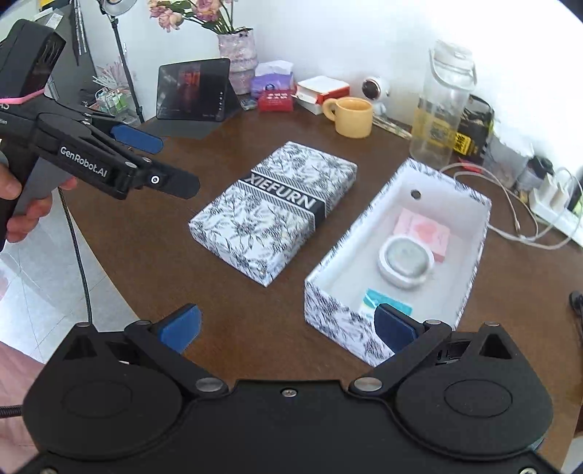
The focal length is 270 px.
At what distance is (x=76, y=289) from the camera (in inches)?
48.87

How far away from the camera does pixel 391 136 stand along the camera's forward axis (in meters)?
0.63

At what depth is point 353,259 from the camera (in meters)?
0.39

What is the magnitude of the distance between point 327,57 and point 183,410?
0.89m

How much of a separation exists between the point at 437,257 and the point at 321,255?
0.612 ft

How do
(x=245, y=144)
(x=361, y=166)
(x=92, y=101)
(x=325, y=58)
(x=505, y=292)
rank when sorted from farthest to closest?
1. (x=92, y=101)
2. (x=325, y=58)
3. (x=245, y=144)
4. (x=361, y=166)
5. (x=505, y=292)

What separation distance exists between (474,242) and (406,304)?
0.491ft

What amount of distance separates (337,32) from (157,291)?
0.80m

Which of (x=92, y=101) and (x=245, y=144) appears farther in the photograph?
(x=92, y=101)

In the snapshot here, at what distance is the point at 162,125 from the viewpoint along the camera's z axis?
755mm

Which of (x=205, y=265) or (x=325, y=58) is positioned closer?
(x=205, y=265)

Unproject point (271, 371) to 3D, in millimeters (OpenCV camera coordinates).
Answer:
(-18, 161, 304)

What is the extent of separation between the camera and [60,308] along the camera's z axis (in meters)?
1.17

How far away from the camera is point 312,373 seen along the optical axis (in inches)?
11.80

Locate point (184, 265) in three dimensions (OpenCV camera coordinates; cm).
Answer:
(-16.1, 4.1, 41.1)

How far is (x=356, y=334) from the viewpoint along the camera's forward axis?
0.26m

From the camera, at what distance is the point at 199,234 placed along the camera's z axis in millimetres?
412

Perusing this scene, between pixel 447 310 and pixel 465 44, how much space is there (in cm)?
61.1

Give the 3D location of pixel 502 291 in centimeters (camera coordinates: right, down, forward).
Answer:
(35.8, 8.6, 33.9)

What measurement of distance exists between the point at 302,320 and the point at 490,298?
305mm

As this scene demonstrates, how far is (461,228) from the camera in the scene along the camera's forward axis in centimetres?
38.7

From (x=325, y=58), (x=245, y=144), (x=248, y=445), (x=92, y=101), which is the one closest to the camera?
(x=248, y=445)

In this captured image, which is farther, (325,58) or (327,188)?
(325,58)
